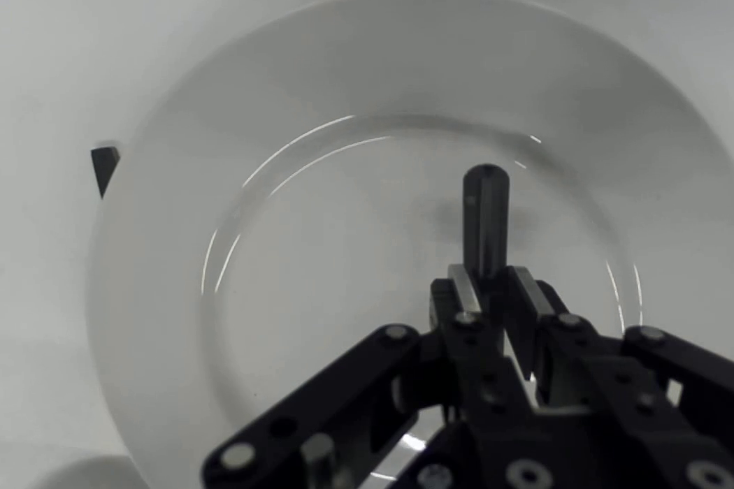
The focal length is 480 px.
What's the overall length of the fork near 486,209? It measures roughly 1.6 in.
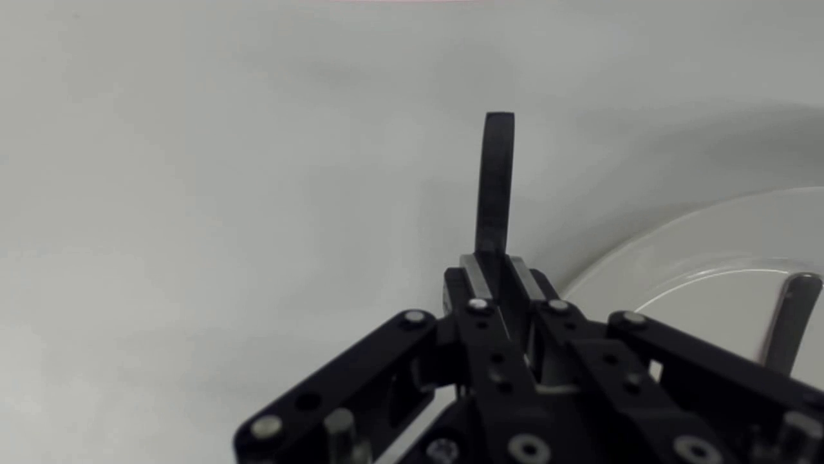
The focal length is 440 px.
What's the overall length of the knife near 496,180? It measures roughly 2.1 in.
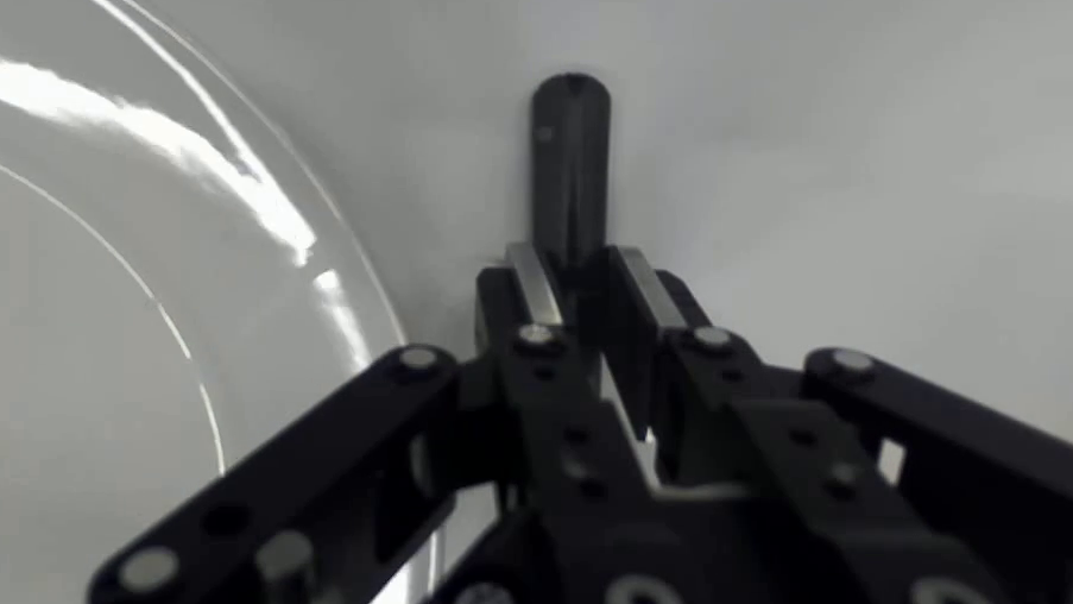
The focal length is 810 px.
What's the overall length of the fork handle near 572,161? It measures roughly 1.6 in.
